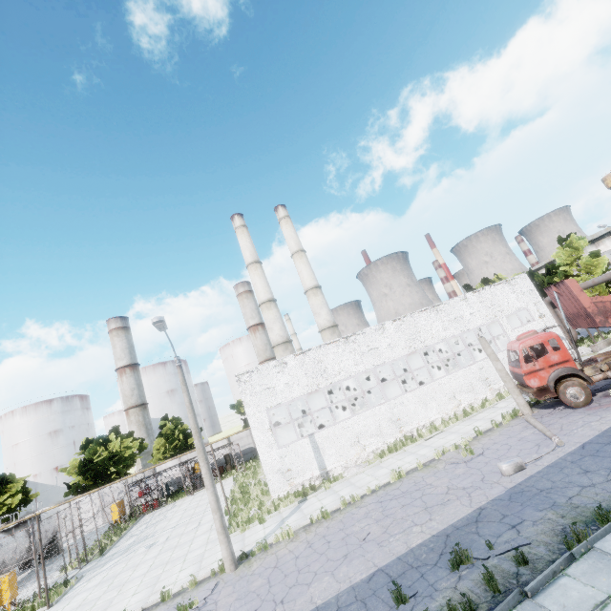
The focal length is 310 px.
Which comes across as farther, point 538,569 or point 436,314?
point 436,314

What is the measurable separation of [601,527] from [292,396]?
15062 mm

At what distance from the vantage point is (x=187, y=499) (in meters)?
29.0

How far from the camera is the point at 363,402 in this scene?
35.3 meters

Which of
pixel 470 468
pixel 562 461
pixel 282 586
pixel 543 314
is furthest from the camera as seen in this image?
pixel 543 314

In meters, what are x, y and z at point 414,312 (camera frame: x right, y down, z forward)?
(8.53, 0.56, 23.83)

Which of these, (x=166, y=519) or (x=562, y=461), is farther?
(x=166, y=519)

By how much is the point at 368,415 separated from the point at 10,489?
139ft

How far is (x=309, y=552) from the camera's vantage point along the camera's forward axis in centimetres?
1125

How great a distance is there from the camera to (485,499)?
10.2 metres

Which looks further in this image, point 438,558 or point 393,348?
point 393,348

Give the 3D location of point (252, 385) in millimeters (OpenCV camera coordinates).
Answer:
(-3442, 5178, 19844)

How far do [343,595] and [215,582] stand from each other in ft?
19.5

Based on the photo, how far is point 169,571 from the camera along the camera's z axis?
14.4 metres

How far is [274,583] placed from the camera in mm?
10148

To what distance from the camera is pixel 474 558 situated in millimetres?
7742

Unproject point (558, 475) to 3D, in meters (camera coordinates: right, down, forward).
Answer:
(8.26, 5.57, 9.99)

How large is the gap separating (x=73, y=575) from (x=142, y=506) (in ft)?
35.0

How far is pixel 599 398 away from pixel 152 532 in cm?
2932

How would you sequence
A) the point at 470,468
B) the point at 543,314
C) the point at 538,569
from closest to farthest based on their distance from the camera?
the point at 538,569 < the point at 470,468 < the point at 543,314

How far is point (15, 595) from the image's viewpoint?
16.3 metres

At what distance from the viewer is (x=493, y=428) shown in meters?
16.6

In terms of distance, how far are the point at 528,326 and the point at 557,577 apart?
76.8 ft
